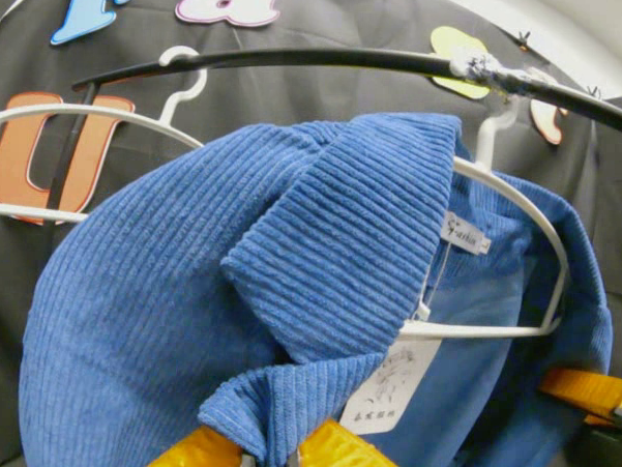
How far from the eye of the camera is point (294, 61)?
190mm

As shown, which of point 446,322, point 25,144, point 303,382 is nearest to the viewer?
point 303,382

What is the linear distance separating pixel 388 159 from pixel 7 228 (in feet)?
2.118

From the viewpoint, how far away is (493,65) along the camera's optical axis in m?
0.140

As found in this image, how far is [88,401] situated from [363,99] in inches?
24.33

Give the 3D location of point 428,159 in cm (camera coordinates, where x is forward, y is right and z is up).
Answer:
(9.9, 3.8, 2.7)

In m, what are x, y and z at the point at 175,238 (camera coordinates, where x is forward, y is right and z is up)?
(0.093, -0.040, -0.001)

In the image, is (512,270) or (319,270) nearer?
(319,270)

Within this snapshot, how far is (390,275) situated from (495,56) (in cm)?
89.3

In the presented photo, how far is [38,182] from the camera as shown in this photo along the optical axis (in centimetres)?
43.0

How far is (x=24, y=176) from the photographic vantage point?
41.8cm

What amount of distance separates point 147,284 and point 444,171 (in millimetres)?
101

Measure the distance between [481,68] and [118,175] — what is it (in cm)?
52.3

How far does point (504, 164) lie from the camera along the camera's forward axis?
0.632 metres

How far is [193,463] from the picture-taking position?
0.071m

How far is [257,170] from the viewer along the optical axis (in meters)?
0.099

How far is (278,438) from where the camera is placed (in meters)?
0.082

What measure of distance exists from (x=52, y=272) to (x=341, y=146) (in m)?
0.105

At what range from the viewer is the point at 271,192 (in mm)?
98

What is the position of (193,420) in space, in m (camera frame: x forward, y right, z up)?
(0.103, -0.044, -0.082)

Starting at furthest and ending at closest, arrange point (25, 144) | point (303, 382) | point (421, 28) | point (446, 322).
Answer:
1. point (421, 28)
2. point (25, 144)
3. point (446, 322)
4. point (303, 382)

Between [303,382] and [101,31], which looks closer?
[303,382]

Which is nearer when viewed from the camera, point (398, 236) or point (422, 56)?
point (398, 236)
